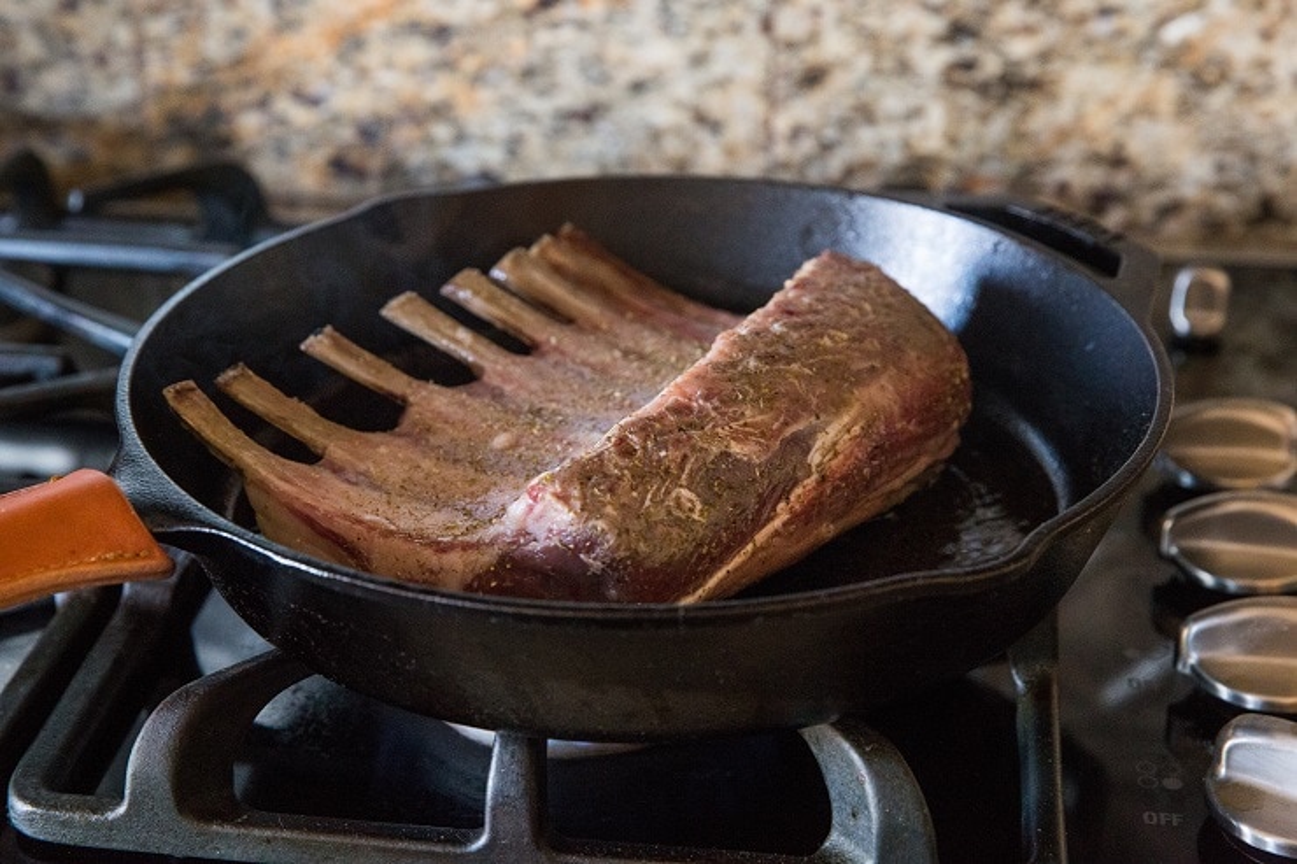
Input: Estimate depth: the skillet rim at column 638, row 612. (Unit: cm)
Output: The camera is 58.7 cm from the skillet rim at column 638, row 612.
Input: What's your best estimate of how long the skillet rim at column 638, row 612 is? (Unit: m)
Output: 0.300 m.
